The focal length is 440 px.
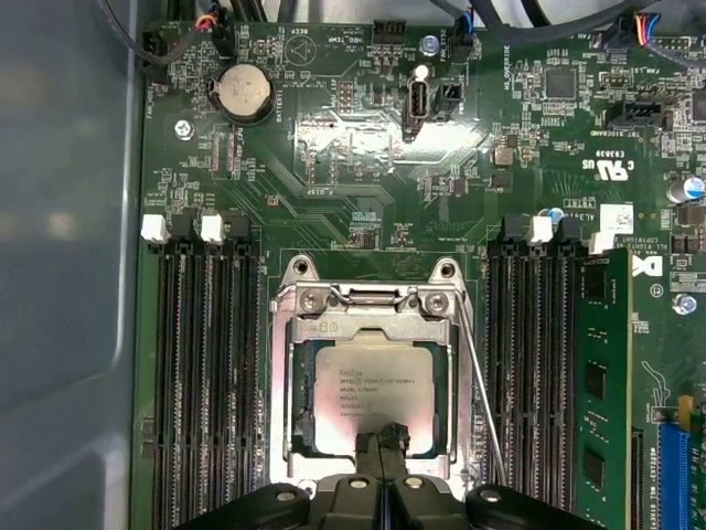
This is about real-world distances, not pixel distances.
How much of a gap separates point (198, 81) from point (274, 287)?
8.7 cm

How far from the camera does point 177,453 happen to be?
16.4cm

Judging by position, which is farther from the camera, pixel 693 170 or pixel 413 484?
pixel 693 170

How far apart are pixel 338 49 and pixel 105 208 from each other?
0.347 feet

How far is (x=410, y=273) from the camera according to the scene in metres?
0.17

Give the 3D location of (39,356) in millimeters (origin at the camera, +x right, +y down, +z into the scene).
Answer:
(-86, 23, 119)

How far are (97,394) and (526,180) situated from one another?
17.5 centimetres

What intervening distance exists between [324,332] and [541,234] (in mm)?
84

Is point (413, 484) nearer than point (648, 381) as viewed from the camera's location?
Yes

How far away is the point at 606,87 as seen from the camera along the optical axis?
0.17 metres

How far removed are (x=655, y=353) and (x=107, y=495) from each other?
0.21 m

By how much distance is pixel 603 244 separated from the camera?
14.9 cm

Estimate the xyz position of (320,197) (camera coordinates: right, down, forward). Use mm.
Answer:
(-12, -29, 170)

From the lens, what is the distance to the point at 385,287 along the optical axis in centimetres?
16.4

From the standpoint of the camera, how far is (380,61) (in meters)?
0.17

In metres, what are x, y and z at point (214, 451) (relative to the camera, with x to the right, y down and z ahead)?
(-0.052, 0.068, 0.164)

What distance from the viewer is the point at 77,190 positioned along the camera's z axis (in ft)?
0.44

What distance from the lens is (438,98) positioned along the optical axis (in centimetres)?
16.6

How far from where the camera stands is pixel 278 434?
0.543ft

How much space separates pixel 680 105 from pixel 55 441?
251mm

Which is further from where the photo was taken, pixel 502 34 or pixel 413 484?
pixel 502 34
